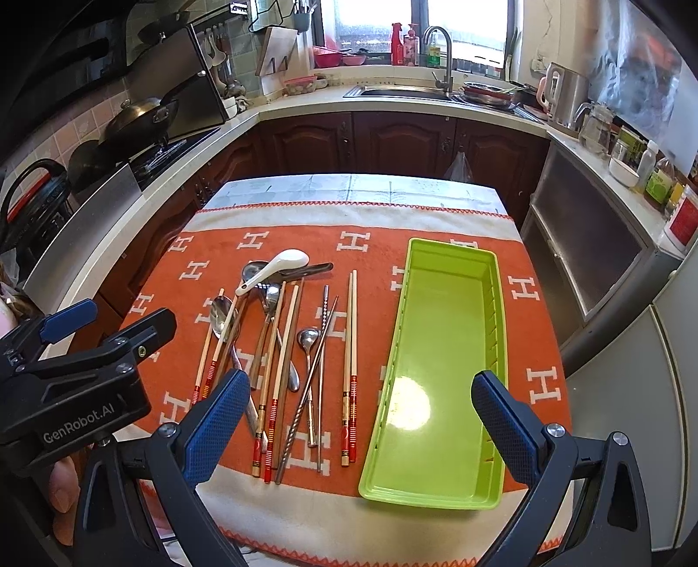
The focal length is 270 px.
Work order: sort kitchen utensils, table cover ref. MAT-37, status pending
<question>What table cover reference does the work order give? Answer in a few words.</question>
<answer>MAT-37</answer>
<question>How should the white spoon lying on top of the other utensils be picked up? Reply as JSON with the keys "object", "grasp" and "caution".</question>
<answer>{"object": "white spoon", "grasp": "pinch the handle gently and lift straight up", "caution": "avoid dragging the utensils underneath it"}</answer>
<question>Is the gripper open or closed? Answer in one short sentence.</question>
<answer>The gripper is open.</answer>
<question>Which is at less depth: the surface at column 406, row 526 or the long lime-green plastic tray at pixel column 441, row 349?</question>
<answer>surface at column 406, row 526</answer>
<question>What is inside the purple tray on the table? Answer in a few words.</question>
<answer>The tray is green, and it's empty.</answer>
